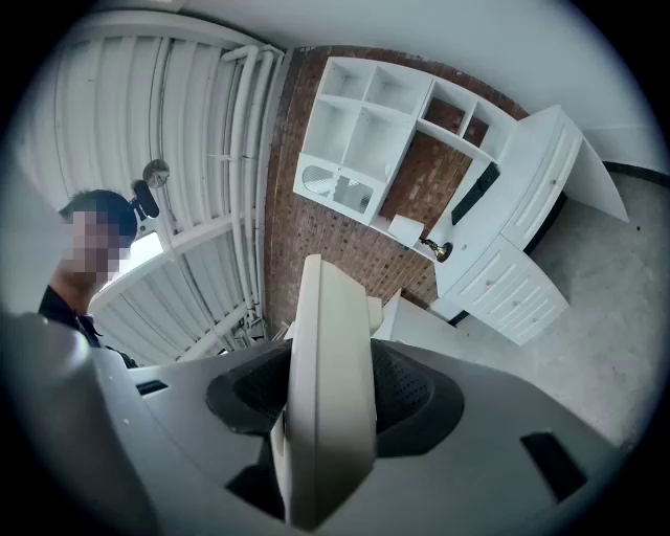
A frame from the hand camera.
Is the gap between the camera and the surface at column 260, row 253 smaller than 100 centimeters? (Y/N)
N
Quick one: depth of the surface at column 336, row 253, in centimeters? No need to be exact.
173
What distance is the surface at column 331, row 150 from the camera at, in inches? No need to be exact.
44
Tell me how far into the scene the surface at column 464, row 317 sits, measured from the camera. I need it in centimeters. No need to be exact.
136
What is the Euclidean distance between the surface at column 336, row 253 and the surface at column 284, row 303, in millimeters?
1666
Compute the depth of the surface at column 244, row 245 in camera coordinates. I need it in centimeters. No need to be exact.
194
